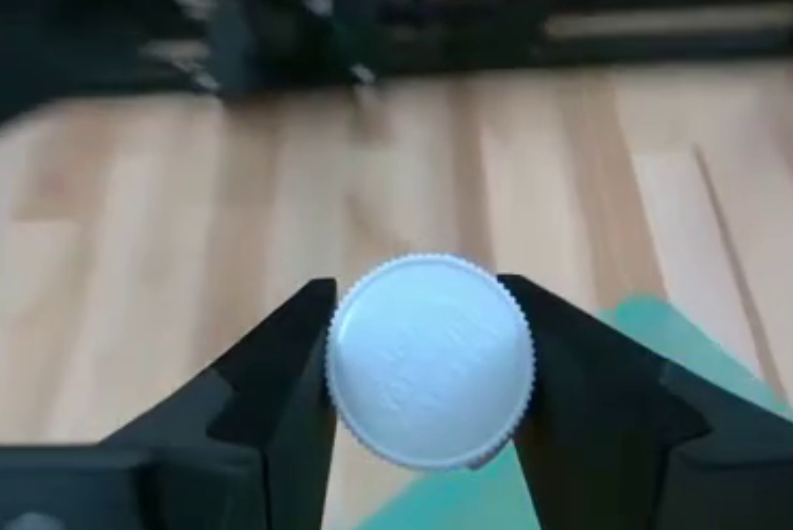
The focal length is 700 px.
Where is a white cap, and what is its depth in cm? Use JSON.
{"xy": [429, 361], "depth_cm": 9.0}
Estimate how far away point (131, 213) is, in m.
0.445
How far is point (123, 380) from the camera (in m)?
0.377
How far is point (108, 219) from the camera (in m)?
0.444
